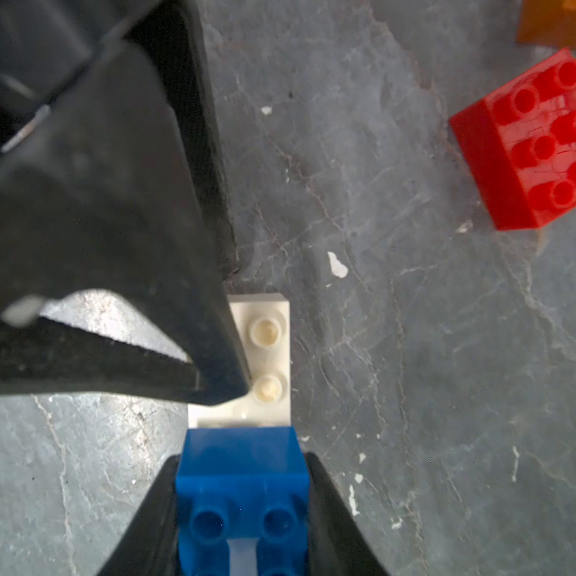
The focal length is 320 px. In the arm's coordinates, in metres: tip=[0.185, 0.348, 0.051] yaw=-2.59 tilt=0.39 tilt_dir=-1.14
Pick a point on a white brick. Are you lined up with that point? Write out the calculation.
White brick: at (267, 349)
Spot straight below the gripper: (242, 471)
Error right in the picture ≈ 0.007 m
Error up in the picture ≈ 0.034 m
Picture right, in the arm's axes = (cos(yaw), sin(yaw)) = (cos(-2.59), sin(-2.59)) = (-0.852, -0.524)
Picture up, in the arm's axes = (-sin(yaw), cos(yaw)) = (0.524, -0.852)
Move = error right * picture right + error up * picture up = 0.007 * (-0.852, -0.524) + 0.034 * (0.524, -0.852) = (0.012, -0.033) m
New position = tip + move = (0.185, 0.348) + (0.012, -0.033) = (0.197, 0.315) m
Length of the move = sqrt(0.012^2 + (-0.033)^2) = 0.035 m
Lined up (within 0.02 m)? 0.035 >= 0.02, so no
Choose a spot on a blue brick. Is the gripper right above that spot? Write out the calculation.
Blue brick: at (241, 463)
Spot straight below the gripper: (242, 471)
Error right in the picture ≈ -0.002 m
Error up in the picture ≈ 0.010 m
Picture right, in the arm's axes = (cos(yaw), sin(yaw)) = (cos(-2.59), sin(-2.59)) = (-0.852, -0.524)
Picture up, in the arm's axes = (-sin(yaw), cos(yaw)) = (0.524, -0.852)
Move = error right * picture right + error up * picture up = -0.002 * (-0.852, -0.524) + 0.010 * (0.524, -0.852) = (0.007, -0.007) m
New position = tip + move = (0.185, 0.348) + (0.007, -0.007) = (0.192, 0.341) m
Length of the move = sqrt(0.007^2 + (-0.007)^2) = 0.010 m
Lined up (within 0.02 m)? 0.010 < 0.02, so yes
